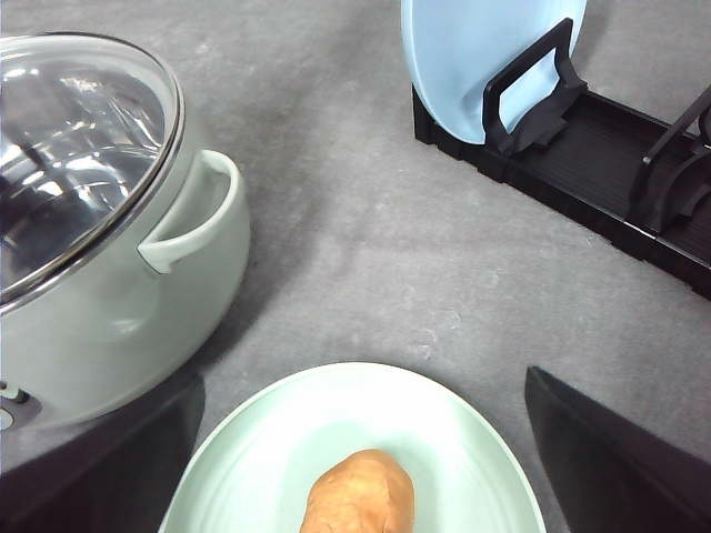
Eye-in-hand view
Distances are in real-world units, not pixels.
A straight line from the spot at x=449, y=242 to the spot at x=97, y=420 would be 0.272 metres long.
A straight line from the spot at x=632, y=118 to the spot at x=348, y=330 would be 0.286 metres long.
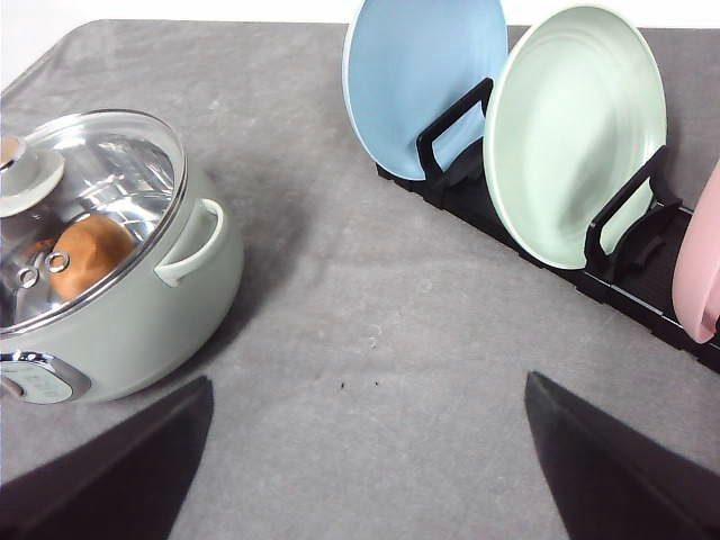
A straight line from the spot at x=150, y=167 to the spot at x=541, y=167 would be 0.352 metres long.
A straight line from the spot at x=457, y=138 to the spot at x=47, y=455 would be 0.483 metres long.
